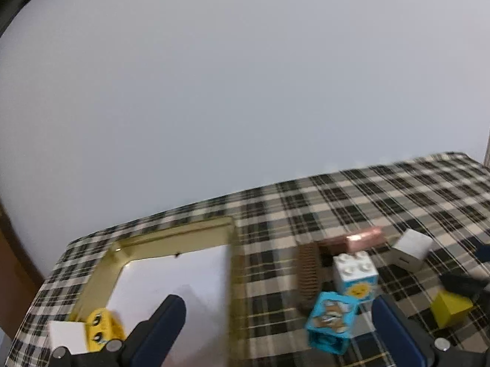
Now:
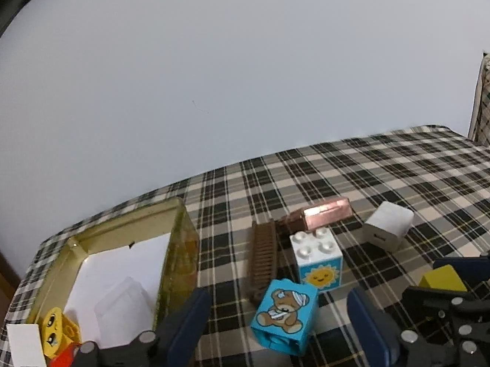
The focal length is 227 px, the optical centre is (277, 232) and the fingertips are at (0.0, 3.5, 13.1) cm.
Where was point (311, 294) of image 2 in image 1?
[353, 303]
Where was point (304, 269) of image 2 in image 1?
[347, 284]
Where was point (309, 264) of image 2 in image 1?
[351, 280]
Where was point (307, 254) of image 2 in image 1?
[350, 272]
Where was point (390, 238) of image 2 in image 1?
[413, 261]
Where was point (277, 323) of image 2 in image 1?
[328, 325]
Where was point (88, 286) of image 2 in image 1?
[132, 290]
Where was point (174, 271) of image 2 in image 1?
[234, 281]
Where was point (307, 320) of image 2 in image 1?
[350, 324]
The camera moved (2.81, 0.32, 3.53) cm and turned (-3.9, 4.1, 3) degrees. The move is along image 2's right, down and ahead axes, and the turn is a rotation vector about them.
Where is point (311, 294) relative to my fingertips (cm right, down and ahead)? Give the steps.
Match in image 1: (353, 303)
Lens distortion: too large to triangulate
Estimated depth ≈ 13.2 cm
Right of the camera = (x - centre x) * depth / focal length = (311 - 277) * 13.2 / 227 = 2.0 cm
Down from the camera = (y - centre y) * depth / focal length = (294 - 232) * 13.2 / 227 = 3.6 cm
Offset = (right, down, depth) - fingertips = (2.0, 3.6, 13.2) - (0.0, 3.5, 13.1) = (2.0, 0.1, 0.1) cm
Between the fingers? maybe
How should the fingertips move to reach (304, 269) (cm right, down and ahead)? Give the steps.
Match in image 1: (347, 284)
Lens distortion: too large to triangulate
Estimated depth ≈ 14.6 cm
Right of the camera = (x - centre x) * depth / focal length = (304 - 277) * 14.6 / 227 = 1.7 cm
Down from the camera = (y - centre y) * depth / focal length = (269 - 232) * 14.6 / 227 = 2.4 cm
Offset = (right, down, depth) - fingertips = (1.7, 2.4, 14.6) - (0.0, 3.5, 13.1) = (1.7, -1.1, 1.5) cm
Between the fingers? no
